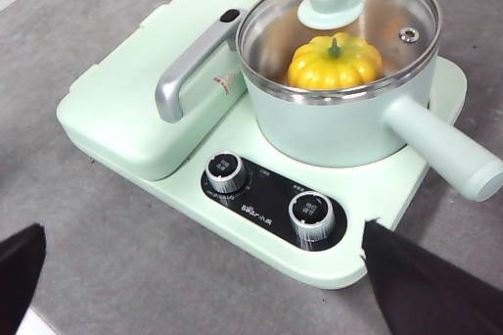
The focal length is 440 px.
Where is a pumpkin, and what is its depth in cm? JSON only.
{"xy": [340, 61], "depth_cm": 36.9}
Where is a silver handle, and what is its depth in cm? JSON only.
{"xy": [220, 31], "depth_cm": 42.5}
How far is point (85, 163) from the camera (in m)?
0.539
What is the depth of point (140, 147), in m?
0.410
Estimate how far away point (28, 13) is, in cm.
84.1
